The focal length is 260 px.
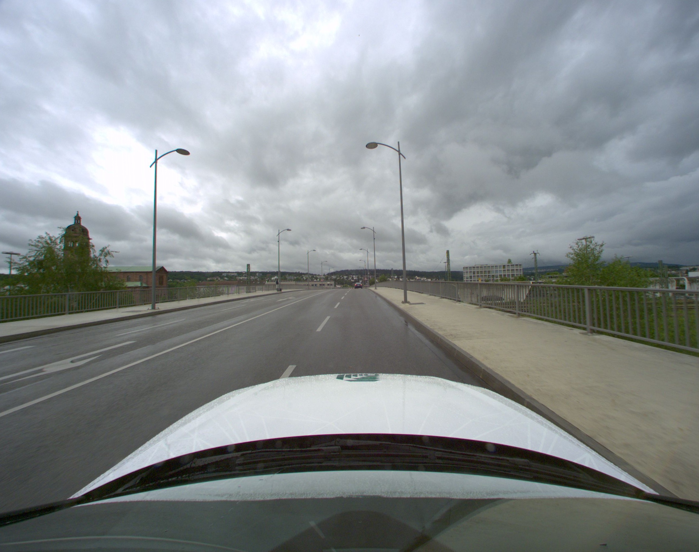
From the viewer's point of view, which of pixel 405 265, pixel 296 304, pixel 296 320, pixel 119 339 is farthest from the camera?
pixel 296 304

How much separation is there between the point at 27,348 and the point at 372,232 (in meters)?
33.8

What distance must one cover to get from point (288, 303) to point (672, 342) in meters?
16.6

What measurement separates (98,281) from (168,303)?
8380mm

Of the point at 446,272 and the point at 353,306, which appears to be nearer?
the point at 353,306

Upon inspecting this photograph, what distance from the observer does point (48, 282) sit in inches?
739

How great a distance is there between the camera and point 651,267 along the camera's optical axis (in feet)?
39.7

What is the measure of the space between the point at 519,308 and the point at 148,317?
13.4 meters

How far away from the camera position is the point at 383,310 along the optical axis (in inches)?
424

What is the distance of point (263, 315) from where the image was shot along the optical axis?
370 inches

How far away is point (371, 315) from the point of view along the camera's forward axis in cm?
910

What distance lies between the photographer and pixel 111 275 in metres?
20.6

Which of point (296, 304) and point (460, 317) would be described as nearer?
point (460, 317)

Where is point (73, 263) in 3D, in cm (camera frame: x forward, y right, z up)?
(1871, -2008, 75)

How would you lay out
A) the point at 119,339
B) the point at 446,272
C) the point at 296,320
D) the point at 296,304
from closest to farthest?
the point at 119,339, the point at 296,320, the point at 296,304, the point at 446,272

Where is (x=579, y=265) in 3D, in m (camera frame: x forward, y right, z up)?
(12.22, 10.50, 0.40)

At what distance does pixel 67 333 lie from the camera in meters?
6.98

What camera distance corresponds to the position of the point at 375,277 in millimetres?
36204

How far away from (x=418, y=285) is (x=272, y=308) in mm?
12598

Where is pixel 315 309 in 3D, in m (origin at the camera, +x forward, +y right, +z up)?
(11.36, -1.69, -1.51)

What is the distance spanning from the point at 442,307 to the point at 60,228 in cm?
2587

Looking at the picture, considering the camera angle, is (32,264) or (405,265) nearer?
(405,265)

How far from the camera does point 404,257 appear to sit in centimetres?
1384
